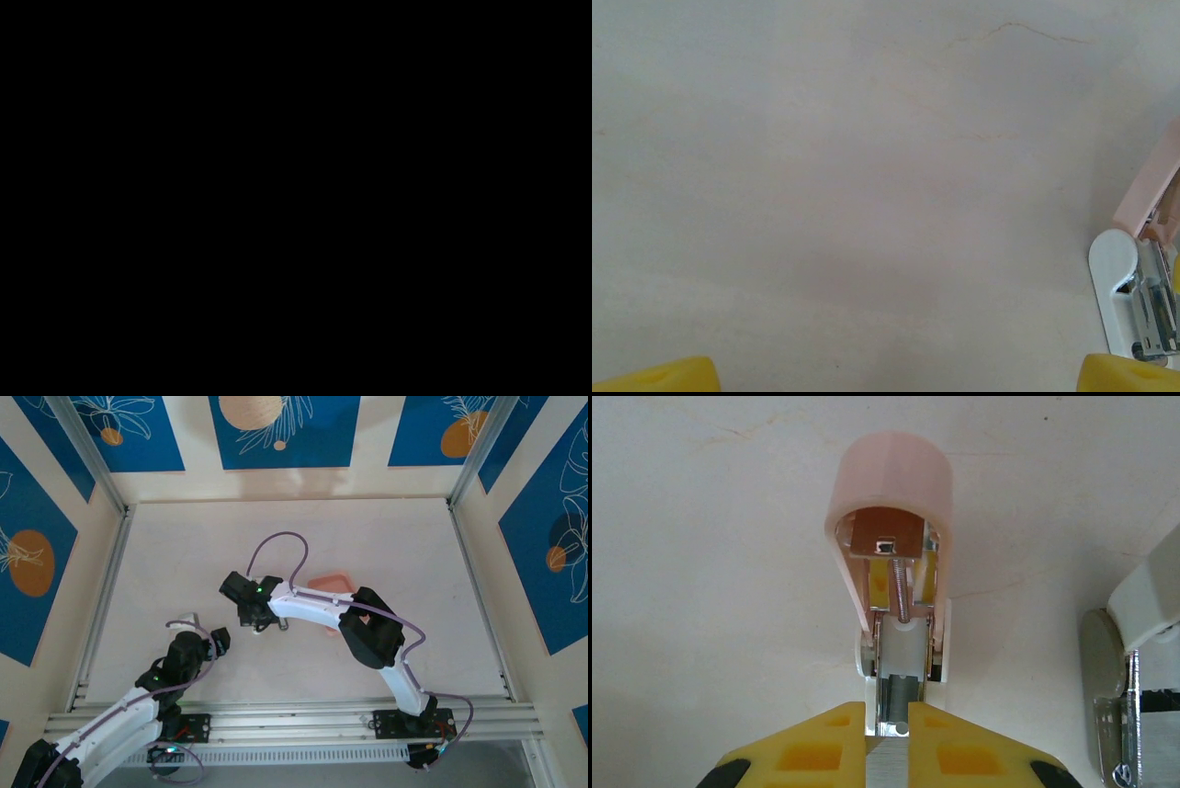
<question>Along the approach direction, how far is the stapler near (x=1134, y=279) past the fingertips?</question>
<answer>Around 77 mm to go.</answer>
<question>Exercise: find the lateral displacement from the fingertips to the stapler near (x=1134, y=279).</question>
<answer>104 mm right, approximately.</answer>
